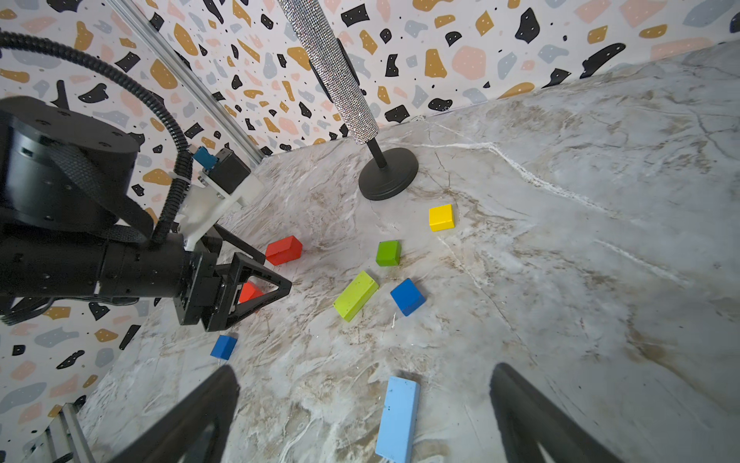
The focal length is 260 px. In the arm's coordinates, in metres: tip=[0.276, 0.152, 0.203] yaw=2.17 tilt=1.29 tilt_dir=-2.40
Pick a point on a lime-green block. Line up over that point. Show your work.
Lime-green block: at (353, 298)
Where the gripper would land: (467, 448)
Offset right in the image ≈ -0.100 m
Offset up in the image ≈ 0.151 m
Image right, in the arm's axes = (cos(yaw), sin(yaw)) = (cos(2.17), sin(2.17)) = (-0.564, 0.826)
Image up, in the arm's axes = (-sin(yaw), cos(yaw)) = (-0.826, -0.564)
Move = offset right · image right + offset up · image up = -0.100 · (-0.564, 0.826) + 0.151 · (-0.826, -0.564) = (-0.068, -0.168) m
New position = tip + move = (0.276, 0.152) + (-0.068, -0.168) = (0.208, -0.016) m
Distance to move = √((-0.068)² + (-0.168)²) = 0.181 m
Lined up before the move (within 0.02 m)? 0.181 ≥ 0.02, so no
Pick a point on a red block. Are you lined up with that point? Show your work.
Red block: at (283, 251)
Where the gripper would land: (467, 448)
Offset right in the image ≈ -0.231 m
Offset up in the image ≈ 0.266 m
Image right, in the arm's axes = (cos(yaw), sin(yaw)) = (cos(2.17), sin(2.17)) = (-0.564, 0.826)
Image up, in the arm's axes = (-sin(yaw), cos(yaw)) = (-0.826, -0.564)
Move = offset right · image right + offset up · image up = -0.231 · (-0.564, 0.826) + 0.266 · (-0.826, -0.564) = (-0.089, -0.341) m
New position = tip + move = (0.276, 0.152) + (-0.089, -0.341) = (0.187, -0.189) m
Distance to move = √((-0.089)² + (-0.341)²) = 0.352 m
Lined up (within 0.02 m)? 0.352 ≥ 0.02, so no
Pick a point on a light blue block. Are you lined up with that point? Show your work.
Light blue block: at (402, 394)
Where the gripper would land: (467, 448)
Offset right in the image ≈ -0.046 m
Offset up in the image ≈ 0.040 m
Image right, in the arm's axes = (cos(yaw), sin(yaw)) = (cos(2.17), sin(2.17)) = (-0.564, 0.826)
Image up, in the arm's axes = (-sin(yaw), cos(yaw)) = (-0.826, -0.564)
Move = offset right · image right + offset up · image up = -0.046 · (-0.564, 0.826) + 0.040 · (-0.826, -0.564) = (-0.007, -0.061) m
New position = tip + move = (0.276, 0.152) + (-0.007, -0.061) = (0.269, 0.091) m
Distance to move = √((-0.007)² + (-0.061)²) = 0.061 m
Lined up (within 0.02 m)? 0.061 ≥ 0.02, so no
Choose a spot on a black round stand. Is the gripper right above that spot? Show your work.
Black round stand: at (389, 172)
Where the gripper would land: (467, 448)
Offset right in the image ≈ -0.025 m
Offset up in the image ≈ 0.356 m
Image right, in the arm's axes = (cos(yaw), sin(yaw)) = (cos(2.17), sin(2.17)) = (-0.564, 0.826)
Image up, in the arm's axes = (-sin(yaw), cos(yaw)) = (-0.826, -0.564)
Move = offset right · image right + offset up · image up = -0.025 · (-0.564, 0.826) + 0.356 · (-0.826, -0.564) = (-0.280, -0.221) m
New position = tip + move = (0.276, 0.152) + (-0.280, -0.221) = (-0.004, -0.069) m
Distance to move = √((-0.280)² + (-0.221)²) = 0.357 m
Lined up (within 0.02 m)? 0.357 ≥ 0.02, so no
